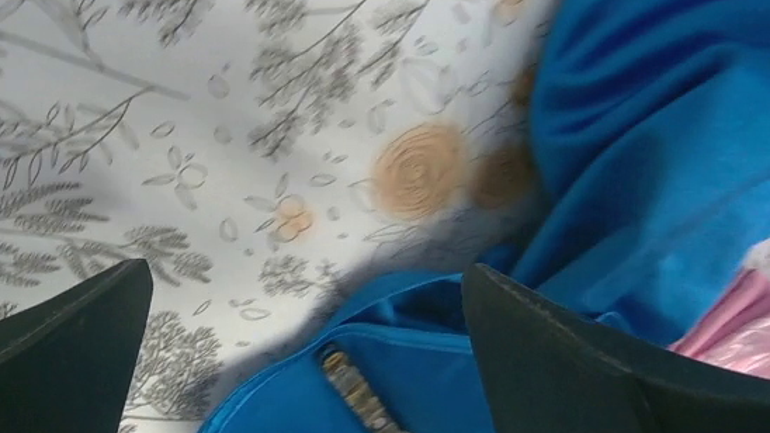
How far does the hand need to go straight ahead to be even with the cloth located at (649, 132)? [centimeters] No need to be exact. Answer: ~5 cm.
What lateral correction lines the TCP up with the cloth located at (649, 132)? [centimeters] No need to be exact. Answer: Right: 11 cm.
